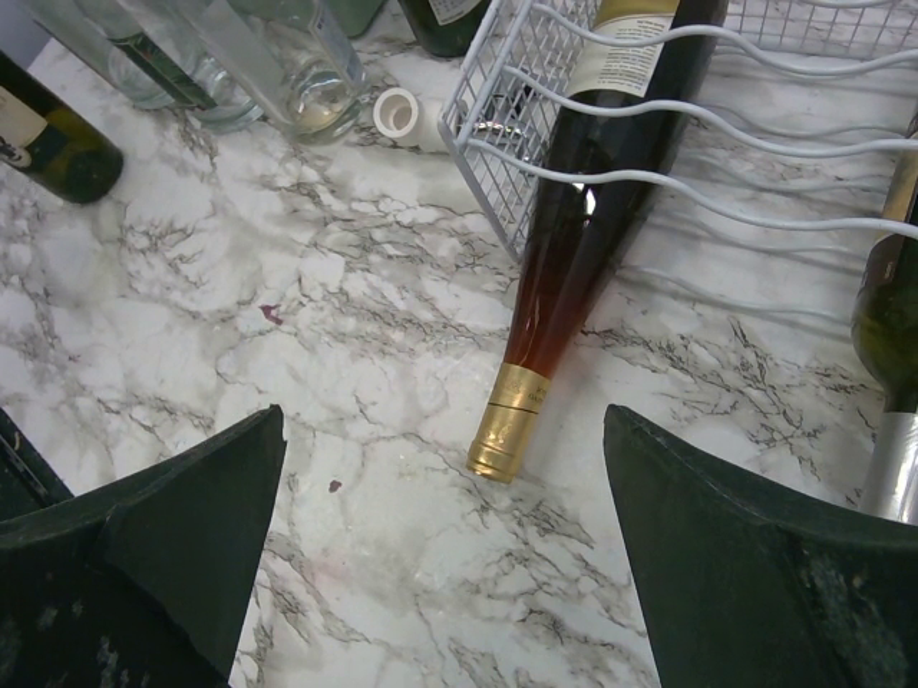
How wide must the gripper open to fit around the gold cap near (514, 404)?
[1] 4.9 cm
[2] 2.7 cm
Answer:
2
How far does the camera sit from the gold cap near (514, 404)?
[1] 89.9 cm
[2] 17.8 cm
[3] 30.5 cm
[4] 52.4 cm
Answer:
3
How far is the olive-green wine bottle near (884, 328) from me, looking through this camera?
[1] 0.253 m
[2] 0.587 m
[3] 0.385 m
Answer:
1
